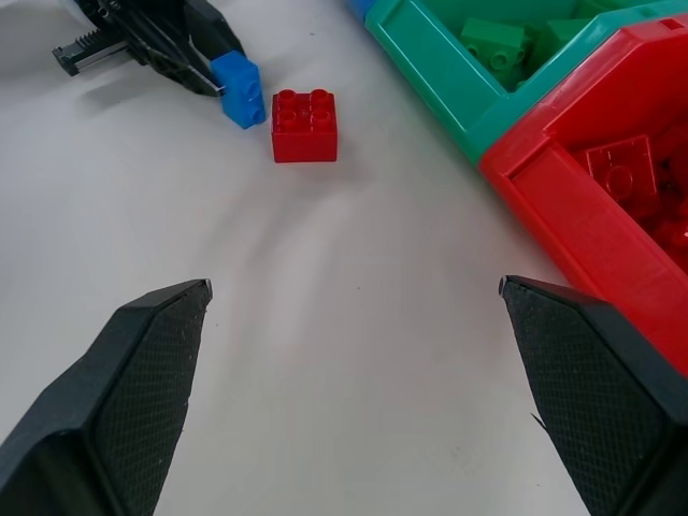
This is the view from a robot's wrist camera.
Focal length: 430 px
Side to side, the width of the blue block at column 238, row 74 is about 19 mm.
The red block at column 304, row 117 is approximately 31 mm in width.
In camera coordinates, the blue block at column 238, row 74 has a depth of 202 mm.
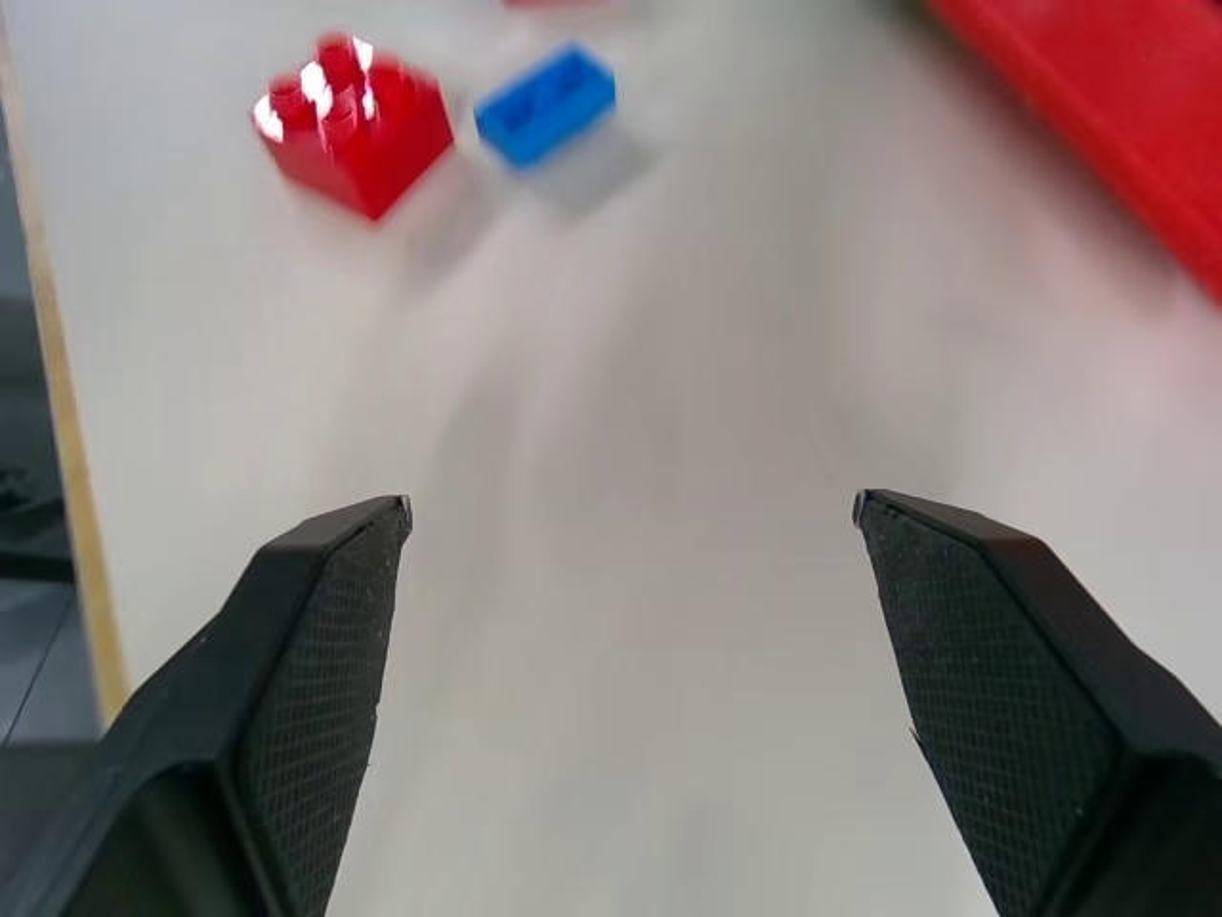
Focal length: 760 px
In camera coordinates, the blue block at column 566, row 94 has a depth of 184 mm.
